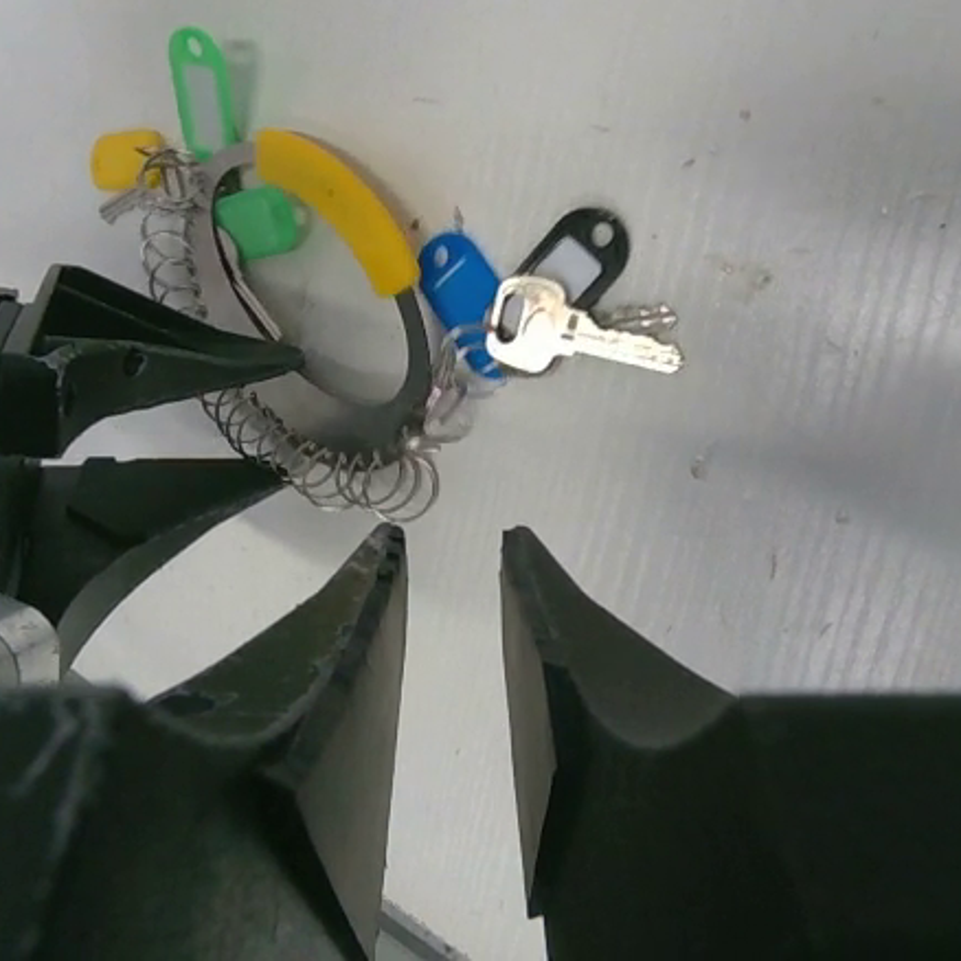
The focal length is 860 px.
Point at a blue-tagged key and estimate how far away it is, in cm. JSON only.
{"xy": [461, 281], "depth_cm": 25.1}
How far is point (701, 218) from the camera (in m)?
0.212
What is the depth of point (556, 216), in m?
0.234
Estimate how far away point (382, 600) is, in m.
0.108
